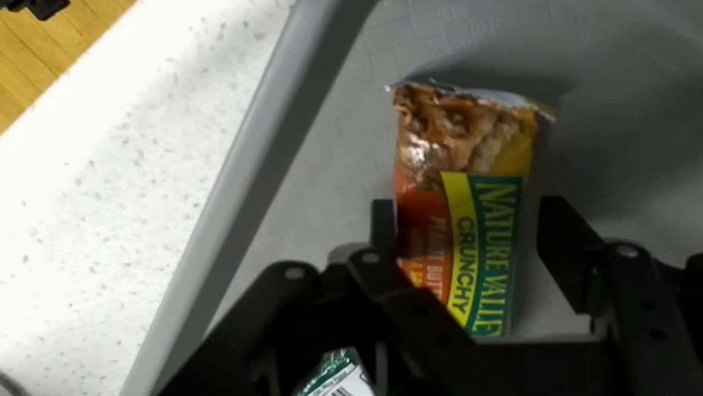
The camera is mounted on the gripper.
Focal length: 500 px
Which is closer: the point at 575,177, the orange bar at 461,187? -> The orange bar at 461,187
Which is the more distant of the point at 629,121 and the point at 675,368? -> The point at 629,121
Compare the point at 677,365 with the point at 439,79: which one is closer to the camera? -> The point at 677,365
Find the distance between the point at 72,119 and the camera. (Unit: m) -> Around 0.190 m
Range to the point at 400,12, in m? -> Around 0.155 m
